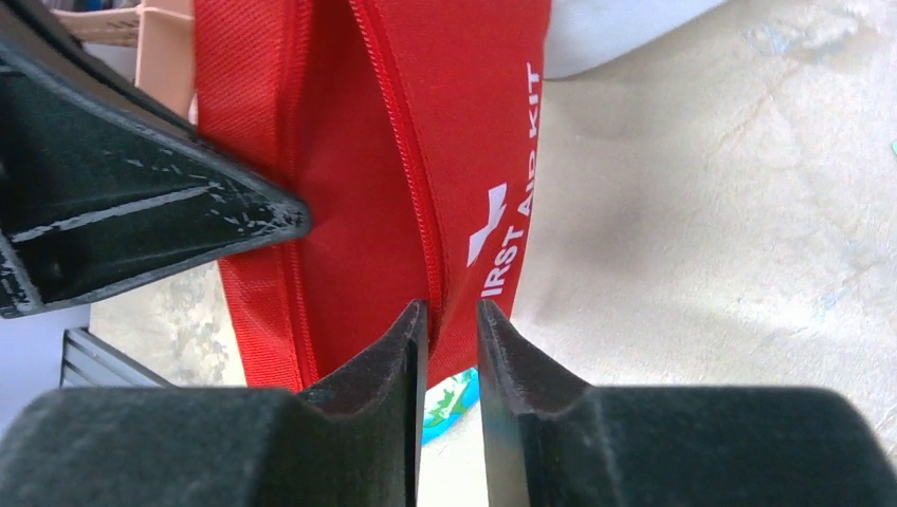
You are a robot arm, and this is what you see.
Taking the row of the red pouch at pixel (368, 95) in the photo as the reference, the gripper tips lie below it.
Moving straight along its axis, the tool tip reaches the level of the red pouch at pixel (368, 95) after 0.058 m.
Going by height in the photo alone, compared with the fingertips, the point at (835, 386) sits lower.
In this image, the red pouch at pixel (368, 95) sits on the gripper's left.
